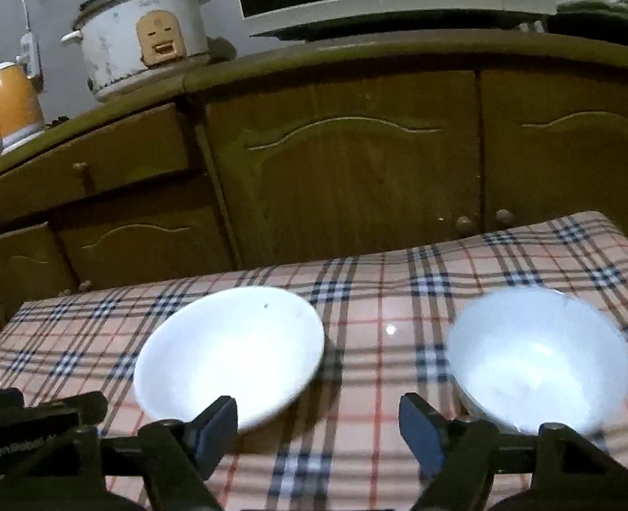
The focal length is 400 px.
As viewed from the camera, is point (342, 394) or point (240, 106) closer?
point (342, 394)

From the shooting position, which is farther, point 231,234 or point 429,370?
point 231,234

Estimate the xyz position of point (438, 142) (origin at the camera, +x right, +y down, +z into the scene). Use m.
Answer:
(0.159, -0.150, 0.484)

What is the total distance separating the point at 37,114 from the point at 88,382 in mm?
787

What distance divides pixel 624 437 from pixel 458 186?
38.0 cm

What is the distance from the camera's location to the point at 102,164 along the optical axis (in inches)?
22.00

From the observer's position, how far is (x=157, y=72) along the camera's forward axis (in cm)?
65.9

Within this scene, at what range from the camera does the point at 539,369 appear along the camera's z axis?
25.2 centimetres

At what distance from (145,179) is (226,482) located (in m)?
0.474

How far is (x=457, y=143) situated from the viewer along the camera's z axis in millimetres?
480

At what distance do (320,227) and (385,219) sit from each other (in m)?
0.095

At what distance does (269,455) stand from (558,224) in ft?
1.482

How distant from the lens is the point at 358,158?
1.694 ft

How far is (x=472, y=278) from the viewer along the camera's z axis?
384 mm

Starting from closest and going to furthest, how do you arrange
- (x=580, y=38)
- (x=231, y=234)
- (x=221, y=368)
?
(x=221, y=368) → (x=580, y=38) → (x=231, y=234)

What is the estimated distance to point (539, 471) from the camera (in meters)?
0.059

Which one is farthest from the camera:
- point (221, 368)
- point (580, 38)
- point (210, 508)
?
point (580, 38)

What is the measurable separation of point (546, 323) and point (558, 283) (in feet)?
0.414

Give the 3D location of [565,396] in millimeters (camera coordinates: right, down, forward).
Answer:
(181, 95, 229)

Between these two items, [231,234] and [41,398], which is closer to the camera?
[41,398]

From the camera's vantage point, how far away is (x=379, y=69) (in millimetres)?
453

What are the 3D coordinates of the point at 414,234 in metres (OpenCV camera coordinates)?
(0.142, -0.032, 0.551)

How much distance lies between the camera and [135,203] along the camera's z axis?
2.032 ft
